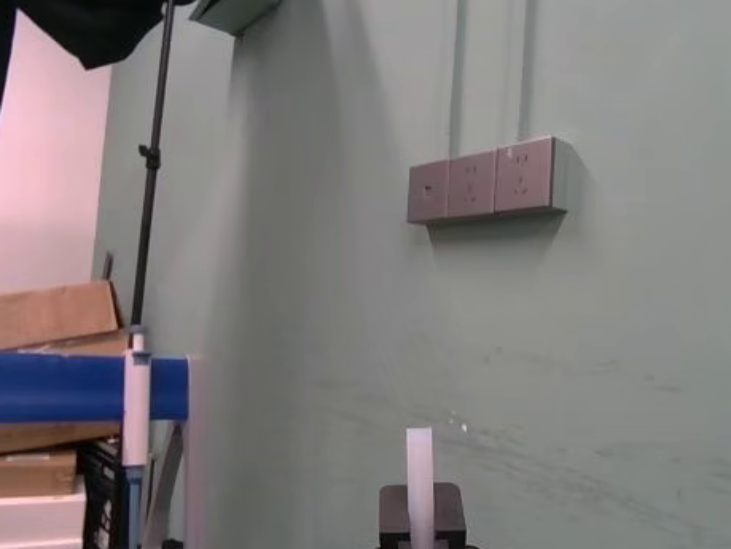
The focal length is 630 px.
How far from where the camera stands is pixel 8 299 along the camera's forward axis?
169.3 centimetres

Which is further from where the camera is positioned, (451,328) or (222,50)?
(222,50)

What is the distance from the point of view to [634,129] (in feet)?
2.31

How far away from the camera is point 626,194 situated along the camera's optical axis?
704 millimetres

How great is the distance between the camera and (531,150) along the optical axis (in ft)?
2.53

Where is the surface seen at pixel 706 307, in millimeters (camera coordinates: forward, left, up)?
(619, -343, -34)

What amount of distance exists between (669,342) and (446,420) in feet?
1.14

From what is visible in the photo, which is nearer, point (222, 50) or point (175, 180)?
point (222, 50)

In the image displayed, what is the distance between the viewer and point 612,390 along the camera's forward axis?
691 millimetres

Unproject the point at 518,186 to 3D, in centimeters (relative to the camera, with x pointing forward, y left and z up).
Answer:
(77.9, -19.1, 10.9)

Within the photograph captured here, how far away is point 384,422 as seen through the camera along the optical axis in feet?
3.28

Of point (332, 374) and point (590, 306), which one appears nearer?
point (590, 306)

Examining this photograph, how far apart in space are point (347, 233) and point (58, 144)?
1.85m

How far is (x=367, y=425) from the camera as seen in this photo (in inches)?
40.86

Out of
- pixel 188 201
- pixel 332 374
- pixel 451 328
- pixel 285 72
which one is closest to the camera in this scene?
pixel 451 328

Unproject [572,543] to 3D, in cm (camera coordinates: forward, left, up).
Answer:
(71.2, -23.9, -31.1)

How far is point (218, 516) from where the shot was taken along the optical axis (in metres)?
1.45

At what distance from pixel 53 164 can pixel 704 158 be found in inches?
96.32

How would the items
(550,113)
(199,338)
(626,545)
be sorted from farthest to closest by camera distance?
(199,338) > (550,113) > (626,545)

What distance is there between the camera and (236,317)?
57.58 inches

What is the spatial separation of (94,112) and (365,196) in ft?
6.22

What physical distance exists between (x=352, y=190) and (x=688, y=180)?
1.994 ft

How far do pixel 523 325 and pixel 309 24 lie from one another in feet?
2.79
